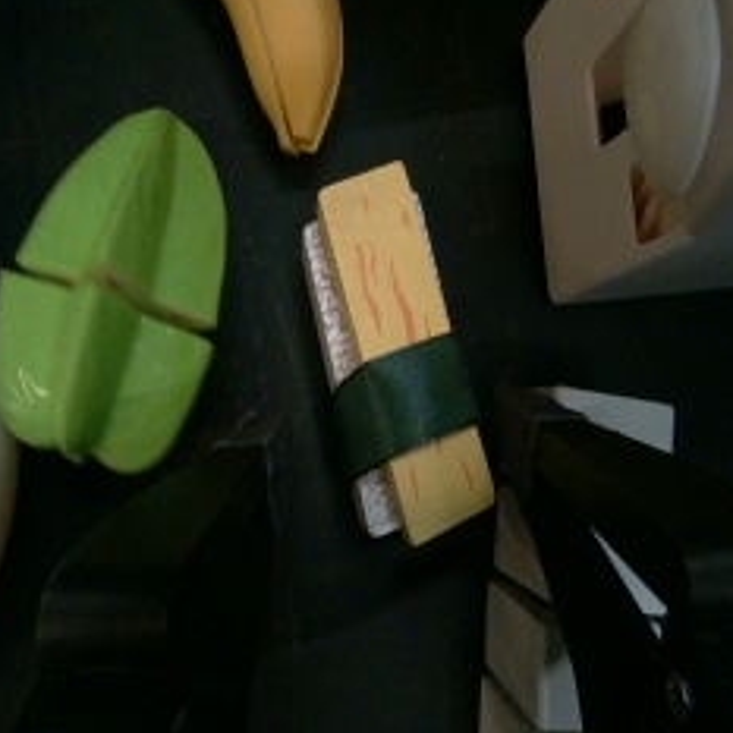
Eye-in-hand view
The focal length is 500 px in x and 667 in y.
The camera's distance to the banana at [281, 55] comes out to 13.0cm.
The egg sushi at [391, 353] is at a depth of 12.7cm.
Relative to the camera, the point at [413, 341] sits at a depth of 12.8cm.
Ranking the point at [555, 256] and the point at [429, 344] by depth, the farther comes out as the point at [555, 256].
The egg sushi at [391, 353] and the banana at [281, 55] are 6.6cm apart.
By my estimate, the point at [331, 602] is 14.8cm from the camera.
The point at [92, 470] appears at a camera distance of 14.1cm.
